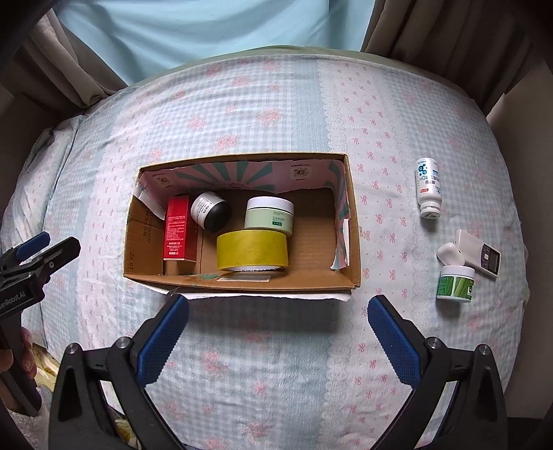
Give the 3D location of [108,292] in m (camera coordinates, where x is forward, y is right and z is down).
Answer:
(0.341, -0.365, 0.120)

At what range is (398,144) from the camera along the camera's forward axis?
34.9cm

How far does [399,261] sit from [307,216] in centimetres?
17.5

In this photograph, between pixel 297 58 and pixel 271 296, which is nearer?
pixel 271 296

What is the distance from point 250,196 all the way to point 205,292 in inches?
7.11

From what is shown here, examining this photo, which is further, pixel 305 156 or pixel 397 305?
pixel 397 305

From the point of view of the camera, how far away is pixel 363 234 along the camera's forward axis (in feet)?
1.07

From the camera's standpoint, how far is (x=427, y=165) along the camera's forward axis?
0.969 ft

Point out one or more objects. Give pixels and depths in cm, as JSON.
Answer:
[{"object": "red carton", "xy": [177, 228], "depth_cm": 30.9}, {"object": "green-label jar", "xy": [455, 285], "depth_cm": 24.2}, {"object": "white bottle", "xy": [429, 187], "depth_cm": 28.8}, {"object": "yellow tape roll", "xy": [252, 250], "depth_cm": 24.7}, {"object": "black-and-white jar", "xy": [211, 211], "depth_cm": 30.0}, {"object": "pale green cream jar", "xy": [270, 215], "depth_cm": 27.7}]

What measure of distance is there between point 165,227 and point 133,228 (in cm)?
7.5

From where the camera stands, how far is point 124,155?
415 millimetres

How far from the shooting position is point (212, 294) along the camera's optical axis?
0.765 feet

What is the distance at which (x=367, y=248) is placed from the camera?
32.3cm

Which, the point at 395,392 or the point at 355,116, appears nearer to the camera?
the point at 395,392

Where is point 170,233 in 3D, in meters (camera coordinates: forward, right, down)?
(0.309, -0.170, -0.005)

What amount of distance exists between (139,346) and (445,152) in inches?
22.11

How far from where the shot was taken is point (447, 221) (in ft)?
1.02

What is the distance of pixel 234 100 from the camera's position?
0.41 metres
